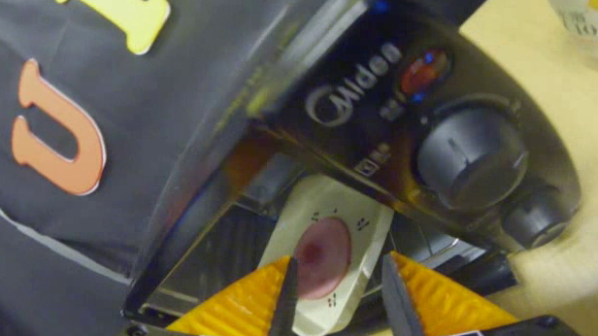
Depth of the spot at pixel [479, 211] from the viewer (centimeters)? 11 centimeters
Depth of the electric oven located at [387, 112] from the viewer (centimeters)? 8 centimeters
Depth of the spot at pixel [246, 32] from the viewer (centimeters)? 44 centimeters
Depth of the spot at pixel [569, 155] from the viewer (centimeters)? 10 centimeters
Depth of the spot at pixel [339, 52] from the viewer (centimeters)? 7 centimeters
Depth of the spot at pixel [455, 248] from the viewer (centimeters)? 17 centimeters
